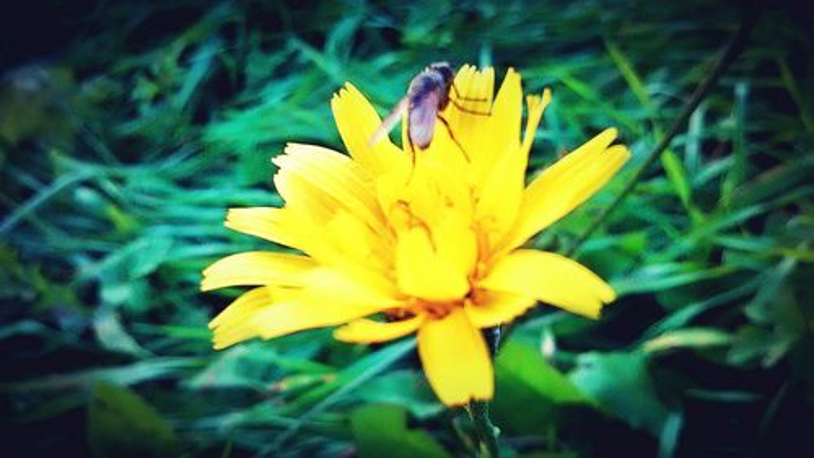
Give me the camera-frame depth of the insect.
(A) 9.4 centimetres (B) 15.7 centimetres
(A)
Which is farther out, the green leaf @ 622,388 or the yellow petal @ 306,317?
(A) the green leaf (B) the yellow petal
(A)
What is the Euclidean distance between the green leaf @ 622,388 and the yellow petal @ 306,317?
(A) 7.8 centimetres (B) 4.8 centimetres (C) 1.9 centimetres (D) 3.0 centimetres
(B)
